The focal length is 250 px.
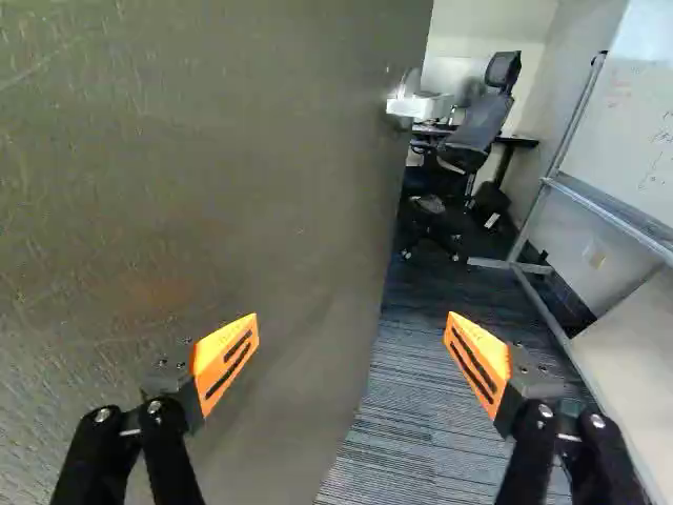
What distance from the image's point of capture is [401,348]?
119.6 cm

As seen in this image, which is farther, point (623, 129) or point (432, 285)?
point (432, 285)

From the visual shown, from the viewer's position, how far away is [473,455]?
84.6cm

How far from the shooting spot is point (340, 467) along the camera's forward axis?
0.804 m

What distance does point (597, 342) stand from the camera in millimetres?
1072

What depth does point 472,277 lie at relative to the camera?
1.689 metres

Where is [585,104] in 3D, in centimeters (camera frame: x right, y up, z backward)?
(114.2, 75.4, -115.1)

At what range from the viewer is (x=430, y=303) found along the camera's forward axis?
145.9 centimetres

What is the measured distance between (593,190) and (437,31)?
2.004 metres

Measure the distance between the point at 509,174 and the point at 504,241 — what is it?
0.765 m

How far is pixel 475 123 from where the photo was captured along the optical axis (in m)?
1.591

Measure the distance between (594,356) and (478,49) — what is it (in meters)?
2.506

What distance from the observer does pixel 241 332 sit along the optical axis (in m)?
0.167

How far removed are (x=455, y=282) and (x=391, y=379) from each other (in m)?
0.857

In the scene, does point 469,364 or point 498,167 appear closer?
point 469,364

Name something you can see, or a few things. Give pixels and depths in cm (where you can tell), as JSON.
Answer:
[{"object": "black office chair", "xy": [484, 121], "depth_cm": 153.5}, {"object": "dark door", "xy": [210, 209]}, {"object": "whiteboard", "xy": [630, 137]}, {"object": "lever handle", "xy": [420, 105]}]

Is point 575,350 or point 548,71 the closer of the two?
point 575,350

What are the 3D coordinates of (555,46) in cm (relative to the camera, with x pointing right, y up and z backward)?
(167.4, 172.1, -191.0)
